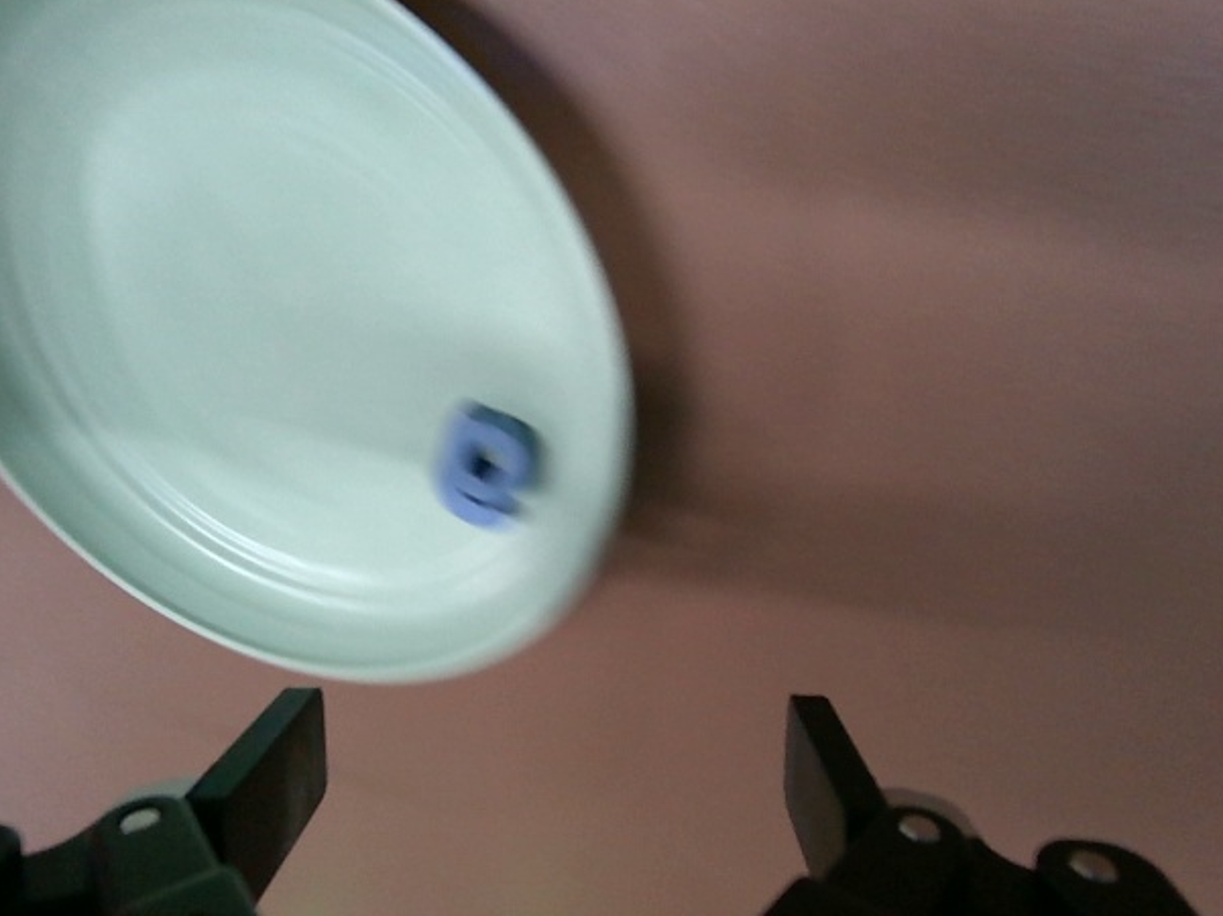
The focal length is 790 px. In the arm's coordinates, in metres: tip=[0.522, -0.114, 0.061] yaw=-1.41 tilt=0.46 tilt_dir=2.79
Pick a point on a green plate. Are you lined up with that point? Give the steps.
Green plate: at (72, 82)
Spot straight below the gripper: (626, 545)
Offset right in the picture: about -0.134 m
Offset up in the picture: about 0.121 m
Picture right, in the arm's axes = (cos(yaw), sin(yaw)) = (cos(-1.41), sin(-1.41)) = (0.160, -0.987)
Picture up, in the arm's axes = (-sin(yaw), cos(yaw)) = (0.987, 0.160)
Move = offset right * picture right + offset up * picture up = -0.134 * (0.160, -0.987) + 0.121 * (0.987, 0.160) = (0.098, 0.152) m
Goal = tip + move = (0.522, -0.114) + (0.098, 0.152) = (0.620, 0.038) m
Distance to move = sqrt(0.098^2 + 0.152^2) = 0.181 m
Lined up (within 0.02 m)? 0.181 >= 0.02, so no
